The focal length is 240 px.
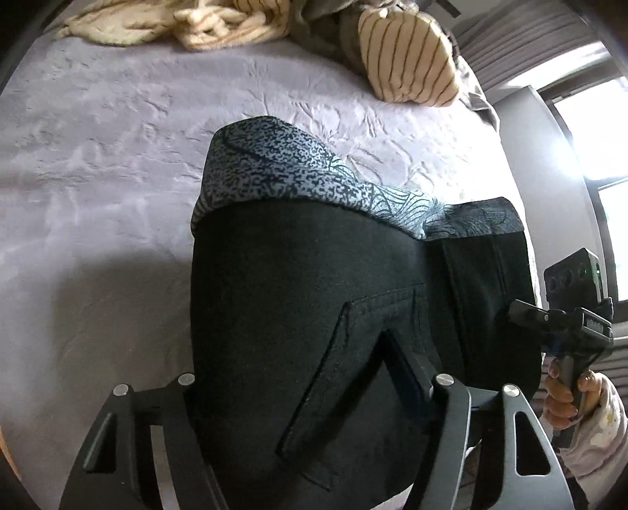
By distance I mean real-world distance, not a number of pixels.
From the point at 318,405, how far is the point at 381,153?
0.250m

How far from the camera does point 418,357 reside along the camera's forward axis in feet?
0.281

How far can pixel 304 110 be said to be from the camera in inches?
8.34

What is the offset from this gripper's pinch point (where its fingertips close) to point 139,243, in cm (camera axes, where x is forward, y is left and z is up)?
(0.3, 12.1, 5.1)

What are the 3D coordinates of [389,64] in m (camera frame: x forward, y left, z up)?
(0.232, -0.100, 0.277)

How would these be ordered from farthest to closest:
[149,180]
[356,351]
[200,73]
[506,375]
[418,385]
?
[200,73]
[149,180]
[506,375]
[356,351]
[418,385]

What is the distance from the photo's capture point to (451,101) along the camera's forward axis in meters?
0.264

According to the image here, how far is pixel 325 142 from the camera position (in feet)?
0.707

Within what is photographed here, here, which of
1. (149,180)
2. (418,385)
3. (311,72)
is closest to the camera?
(418,385)

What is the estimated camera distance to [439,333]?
14.4 cm

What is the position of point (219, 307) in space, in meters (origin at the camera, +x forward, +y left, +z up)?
(0.077, 0.033, -0.013)

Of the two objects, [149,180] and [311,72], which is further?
[311,72]

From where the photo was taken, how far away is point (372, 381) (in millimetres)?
92

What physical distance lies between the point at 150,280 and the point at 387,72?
36.7 cm

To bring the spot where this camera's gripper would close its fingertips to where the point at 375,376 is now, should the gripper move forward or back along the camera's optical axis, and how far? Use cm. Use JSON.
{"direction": "back", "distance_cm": 3.7}

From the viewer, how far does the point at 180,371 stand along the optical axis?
5.14 inches

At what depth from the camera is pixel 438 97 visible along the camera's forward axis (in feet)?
0.882

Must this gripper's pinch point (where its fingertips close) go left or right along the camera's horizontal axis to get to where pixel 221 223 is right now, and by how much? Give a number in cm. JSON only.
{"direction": "left", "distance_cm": 3.5}

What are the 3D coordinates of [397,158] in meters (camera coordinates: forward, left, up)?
(0.247, -0.094, 0.125)

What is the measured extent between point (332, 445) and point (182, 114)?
24.8 centimetres

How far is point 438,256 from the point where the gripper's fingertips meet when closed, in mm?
104

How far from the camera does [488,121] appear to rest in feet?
1.803

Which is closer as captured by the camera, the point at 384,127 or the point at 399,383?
the point at 399,383

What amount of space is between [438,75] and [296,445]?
15.83 inches

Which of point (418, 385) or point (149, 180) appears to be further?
point (149, 180)

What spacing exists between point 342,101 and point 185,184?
0.205 m

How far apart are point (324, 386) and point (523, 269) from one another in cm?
18.1
